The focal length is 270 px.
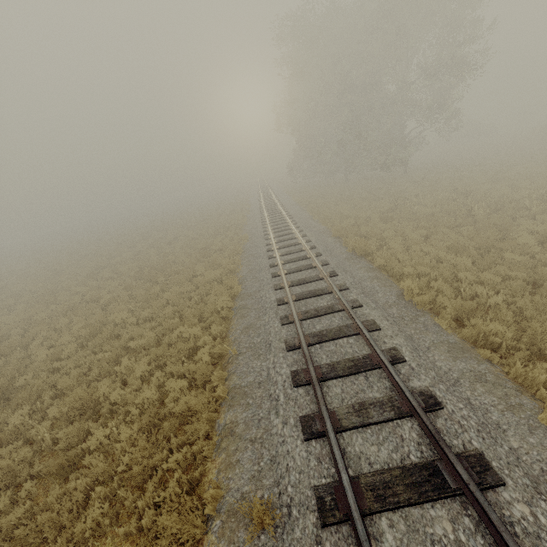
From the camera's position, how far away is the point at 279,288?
409 inches

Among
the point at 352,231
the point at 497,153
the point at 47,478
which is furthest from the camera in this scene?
the point at 497,153

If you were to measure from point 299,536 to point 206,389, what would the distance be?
398cm

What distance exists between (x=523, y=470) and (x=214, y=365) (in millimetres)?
6875

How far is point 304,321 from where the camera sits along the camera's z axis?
26.6ft

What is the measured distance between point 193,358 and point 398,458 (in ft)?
20.4

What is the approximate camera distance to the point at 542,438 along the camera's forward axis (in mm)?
4176

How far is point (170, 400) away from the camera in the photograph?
705 cm

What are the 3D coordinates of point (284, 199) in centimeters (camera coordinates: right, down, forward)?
(126, -872, 3225)

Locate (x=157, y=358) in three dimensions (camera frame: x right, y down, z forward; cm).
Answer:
(-368, 270, 870)

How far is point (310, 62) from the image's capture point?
28484 millimetres

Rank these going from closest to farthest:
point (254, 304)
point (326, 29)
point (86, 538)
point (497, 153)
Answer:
1. point (86, 538)
2. point (254, 304)
3. point (326, 29)
4. point (497, 153)

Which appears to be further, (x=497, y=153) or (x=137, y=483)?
(x=497, y=153)

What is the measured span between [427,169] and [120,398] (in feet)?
109

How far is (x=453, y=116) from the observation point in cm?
2700

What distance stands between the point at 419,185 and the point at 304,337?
22.5m

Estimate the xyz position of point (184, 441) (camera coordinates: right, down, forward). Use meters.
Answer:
(-1.95, 3.67, 5.97)

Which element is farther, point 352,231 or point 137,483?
point 352,231

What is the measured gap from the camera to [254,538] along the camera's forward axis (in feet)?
12.3

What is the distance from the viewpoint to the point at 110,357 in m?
9.04

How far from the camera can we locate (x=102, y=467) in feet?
18.2

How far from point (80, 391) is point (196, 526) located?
5.21 meters

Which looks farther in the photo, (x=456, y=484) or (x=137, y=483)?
(x=137, y=483)
